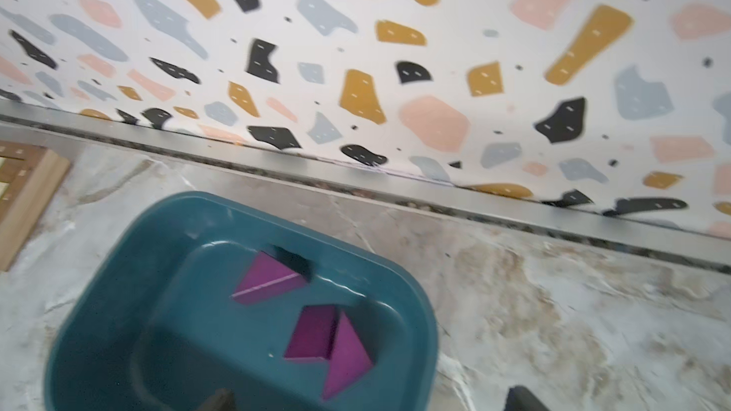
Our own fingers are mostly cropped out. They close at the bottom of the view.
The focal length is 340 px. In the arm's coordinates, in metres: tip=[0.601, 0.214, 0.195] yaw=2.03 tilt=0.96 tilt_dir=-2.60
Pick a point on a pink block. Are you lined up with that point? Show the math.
Pink block: pixel (350, 362)
Going straight down, the gripper lands at: (400, 405)
Offset right in the picture ≈ -0.033 m
Offset up in the picture ≈ 0.024 m
Picture right, in the arm's axes = (cos(yaw), sin(yaw)) = (cos(2.03), sin(2.03)) = (-0.443, 0.896)
Picture up, in the arm's axes = (-sin(yaw), cos(yaw)) = (-0.896, -0.443)
Move = offset right * picture right + offset up * picture up = -0.033 * (-0.443, 0.896) + 0.024 * (-0.896, -0.443) = (-0.007, -0.040) m
Target = tip + move = (0.601, 0.214) + (-0.007, -0.040) = (0.594, 0.174) m
Length of the move = sqrt((-0.007)^2 + (-0.040)^2) = 0.041 m
Lined up (within 0.02 m)? 0.041 >= 0.02, so no
